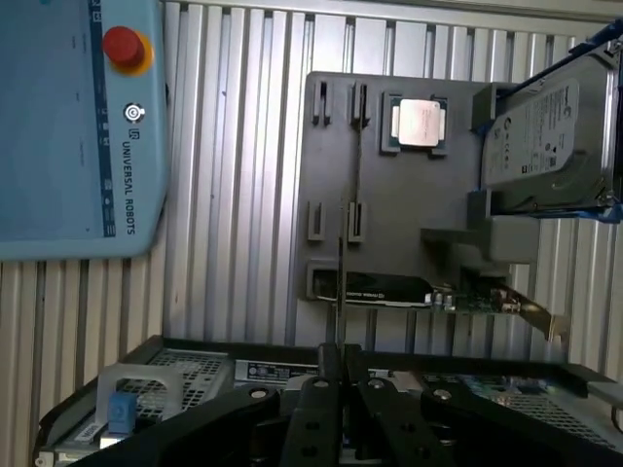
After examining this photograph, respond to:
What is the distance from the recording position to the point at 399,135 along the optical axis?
35.0cm

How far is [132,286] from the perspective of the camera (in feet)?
1.184

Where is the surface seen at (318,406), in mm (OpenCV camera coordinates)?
(2, 42, 95)

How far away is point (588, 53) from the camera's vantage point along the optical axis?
0.241 meters

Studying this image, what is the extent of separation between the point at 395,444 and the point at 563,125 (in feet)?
0.872

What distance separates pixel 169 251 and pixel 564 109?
0.339 m

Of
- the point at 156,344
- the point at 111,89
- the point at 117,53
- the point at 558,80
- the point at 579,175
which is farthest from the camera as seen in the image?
the point at 156,344

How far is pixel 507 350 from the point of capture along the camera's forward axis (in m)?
0.381

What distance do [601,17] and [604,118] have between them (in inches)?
9.61

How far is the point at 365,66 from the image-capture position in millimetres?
369

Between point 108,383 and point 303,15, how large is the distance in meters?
0.352

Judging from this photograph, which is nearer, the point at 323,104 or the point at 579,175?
the point at 579,175

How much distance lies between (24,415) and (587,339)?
1.824 feet

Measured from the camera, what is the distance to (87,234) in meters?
0.334

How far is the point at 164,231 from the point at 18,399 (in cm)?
21.0

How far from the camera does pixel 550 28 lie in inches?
14.80

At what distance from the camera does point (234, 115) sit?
0.365 metres

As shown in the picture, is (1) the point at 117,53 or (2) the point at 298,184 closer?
(1) the point at 117,53

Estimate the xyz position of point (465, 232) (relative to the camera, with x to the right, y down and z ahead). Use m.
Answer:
(0.110, -0.004, 0.270)

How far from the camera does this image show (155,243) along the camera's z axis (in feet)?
1.189

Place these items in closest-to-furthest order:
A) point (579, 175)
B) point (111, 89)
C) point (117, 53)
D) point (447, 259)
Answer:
point (579, 175) < point (117, 53) < point (111, 89) < point (447, 259)

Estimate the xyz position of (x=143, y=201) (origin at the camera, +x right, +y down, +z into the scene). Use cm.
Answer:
(-14.4, -3.1, 33.0)

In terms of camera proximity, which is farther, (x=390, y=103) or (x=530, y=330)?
(x=530, y=330)
